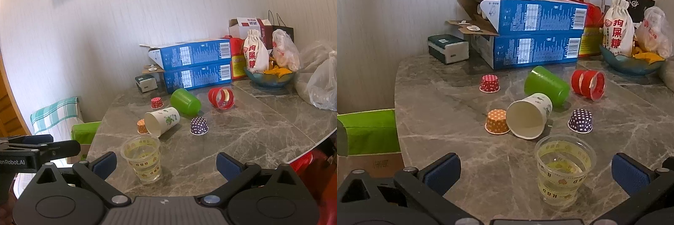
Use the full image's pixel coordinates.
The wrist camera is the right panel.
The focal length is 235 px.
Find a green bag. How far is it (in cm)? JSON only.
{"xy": [363, 134], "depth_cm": 39.8}
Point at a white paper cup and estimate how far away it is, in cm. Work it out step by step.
Location: (529, 115)
Endpoints: (508, 106), (547, 122)
Size in pixels = sqrt((547 - 508)**2 + (122 - 106)**2) = 42 px
Physical size ~ 7.2 cm
Distance from the camera = focal length * physical size / size in pixels = 235 * 7.2 / 42 = 40.3 cm
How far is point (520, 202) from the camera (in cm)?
29.6
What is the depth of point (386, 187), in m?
0.077
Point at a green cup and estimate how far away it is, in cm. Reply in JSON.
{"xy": [547, 84], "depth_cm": 50.1}
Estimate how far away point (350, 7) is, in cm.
54.5
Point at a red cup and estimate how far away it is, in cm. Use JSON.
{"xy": [589, 84], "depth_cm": 53.9}
